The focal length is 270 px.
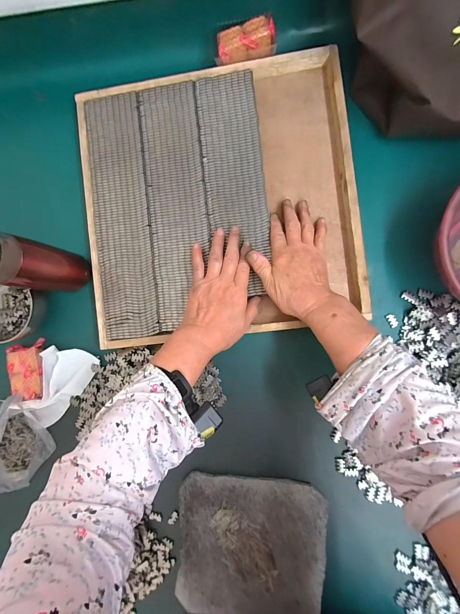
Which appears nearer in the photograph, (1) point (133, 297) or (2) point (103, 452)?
(2) point (103, 452)

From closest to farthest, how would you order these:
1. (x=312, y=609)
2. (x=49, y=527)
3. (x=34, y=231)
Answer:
(x=49, y=527), (x=312, y=609), (x=34, y=231)

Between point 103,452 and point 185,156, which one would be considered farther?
point 185,156

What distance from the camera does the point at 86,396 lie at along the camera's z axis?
439 mm

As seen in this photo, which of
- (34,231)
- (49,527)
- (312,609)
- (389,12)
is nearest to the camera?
(49,527)

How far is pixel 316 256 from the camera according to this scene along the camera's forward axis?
365 millimetres

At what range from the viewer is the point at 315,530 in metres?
0.397

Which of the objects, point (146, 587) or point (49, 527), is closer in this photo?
point (49, 527)

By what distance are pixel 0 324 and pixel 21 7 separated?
1.435 ft

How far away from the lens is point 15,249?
30.5 centimetres

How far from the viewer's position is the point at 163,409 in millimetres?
273

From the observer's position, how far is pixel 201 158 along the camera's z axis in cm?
40.3

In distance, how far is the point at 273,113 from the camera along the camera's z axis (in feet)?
1.359

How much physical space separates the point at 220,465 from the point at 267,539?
123 mm

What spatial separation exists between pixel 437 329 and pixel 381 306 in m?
0.077

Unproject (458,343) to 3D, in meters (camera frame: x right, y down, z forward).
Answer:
(0.324, 0.052, 0.381)

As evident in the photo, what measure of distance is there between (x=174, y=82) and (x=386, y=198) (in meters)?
0.366

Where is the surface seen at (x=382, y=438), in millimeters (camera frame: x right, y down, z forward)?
(150, 130, 266)

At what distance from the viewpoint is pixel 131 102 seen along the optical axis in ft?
1.357

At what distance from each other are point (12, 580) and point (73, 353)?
0.289m

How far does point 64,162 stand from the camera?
24.27 inches

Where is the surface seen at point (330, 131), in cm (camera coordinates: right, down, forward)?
(15.0, -26.4, 40.5)

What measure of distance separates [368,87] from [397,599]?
74.0cm
